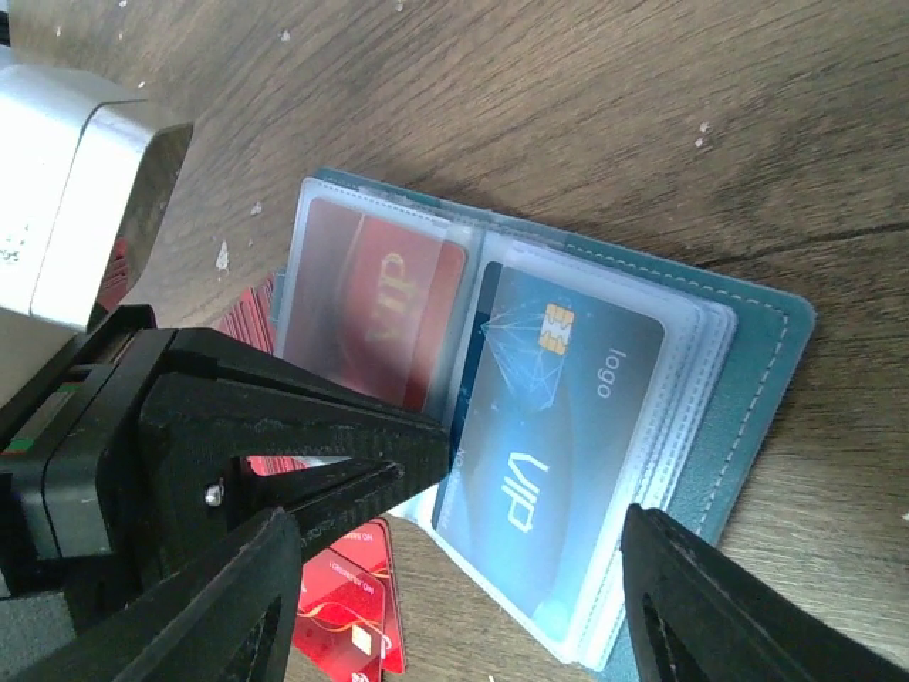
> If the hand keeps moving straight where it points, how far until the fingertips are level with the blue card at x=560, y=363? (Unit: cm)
About 4.6 centimetres.
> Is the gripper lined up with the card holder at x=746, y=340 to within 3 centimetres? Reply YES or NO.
NO.
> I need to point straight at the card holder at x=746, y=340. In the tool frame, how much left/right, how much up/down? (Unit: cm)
Right: 5.6 centimetres and up: 2.6 centimetres.
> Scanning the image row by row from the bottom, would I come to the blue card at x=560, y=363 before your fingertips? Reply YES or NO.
NO.
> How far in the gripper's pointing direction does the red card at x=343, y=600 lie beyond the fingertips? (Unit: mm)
About 82 millimetres.
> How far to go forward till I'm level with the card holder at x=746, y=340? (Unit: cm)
About 2.8 centimetres.
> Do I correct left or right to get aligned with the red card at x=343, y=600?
Left.
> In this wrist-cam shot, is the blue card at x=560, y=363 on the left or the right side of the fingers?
Right.
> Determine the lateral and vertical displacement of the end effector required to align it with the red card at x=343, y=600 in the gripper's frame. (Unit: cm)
Left: 4.6 centimetres and down: 11.4 centimetres.
